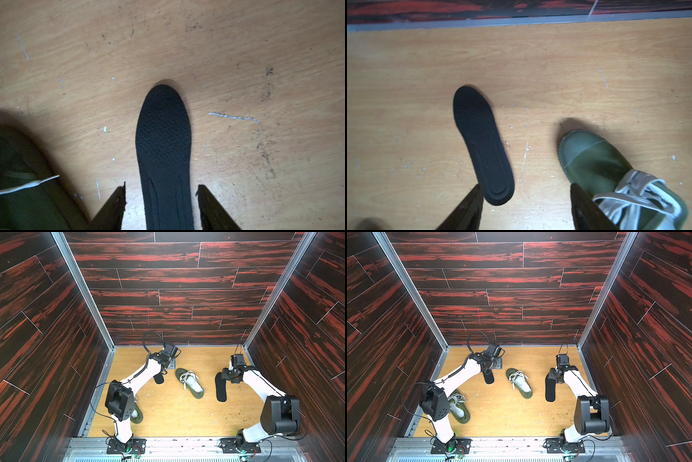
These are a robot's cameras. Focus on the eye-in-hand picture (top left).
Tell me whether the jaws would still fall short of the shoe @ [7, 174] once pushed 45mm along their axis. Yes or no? Yes
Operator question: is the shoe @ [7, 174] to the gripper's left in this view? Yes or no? Yes
